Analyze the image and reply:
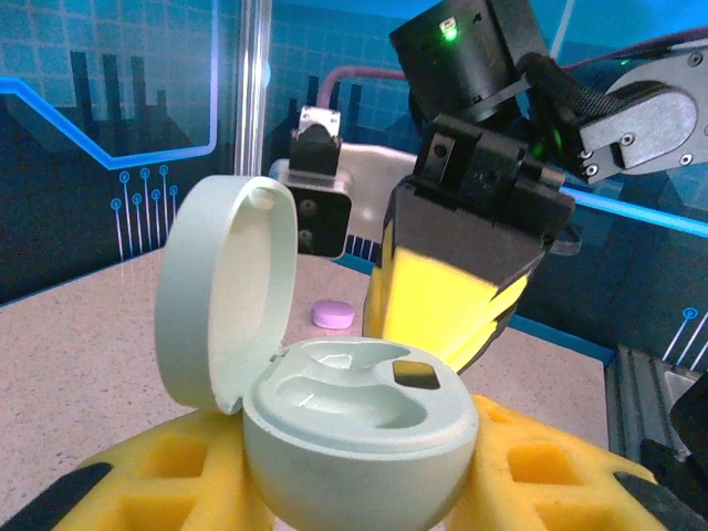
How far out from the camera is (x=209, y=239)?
0.068 metres

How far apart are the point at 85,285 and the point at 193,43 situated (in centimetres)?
41.0

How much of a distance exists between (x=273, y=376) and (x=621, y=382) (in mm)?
652

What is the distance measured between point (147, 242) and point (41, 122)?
24.9 cm

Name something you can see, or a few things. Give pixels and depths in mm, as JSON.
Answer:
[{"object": "open charging case", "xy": [354, 426], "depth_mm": 66}]

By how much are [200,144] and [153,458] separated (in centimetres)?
77.7

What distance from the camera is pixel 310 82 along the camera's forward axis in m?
0.764

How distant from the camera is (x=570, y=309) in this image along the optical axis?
2.237 ft

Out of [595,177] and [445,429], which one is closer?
[445,429]

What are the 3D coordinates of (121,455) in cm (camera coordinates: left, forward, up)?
(3.7, 6.8, -3.0)

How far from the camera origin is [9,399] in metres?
0.409

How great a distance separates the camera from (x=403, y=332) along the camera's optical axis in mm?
131

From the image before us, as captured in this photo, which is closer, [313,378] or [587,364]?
[313,378]

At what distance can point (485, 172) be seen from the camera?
16.8 centimetres

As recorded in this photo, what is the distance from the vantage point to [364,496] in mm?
62

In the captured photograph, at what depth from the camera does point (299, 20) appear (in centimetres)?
73.5

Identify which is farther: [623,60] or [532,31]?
[623,60]

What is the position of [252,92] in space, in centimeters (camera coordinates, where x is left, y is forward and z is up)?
(18.8, 79.8, 32.1)
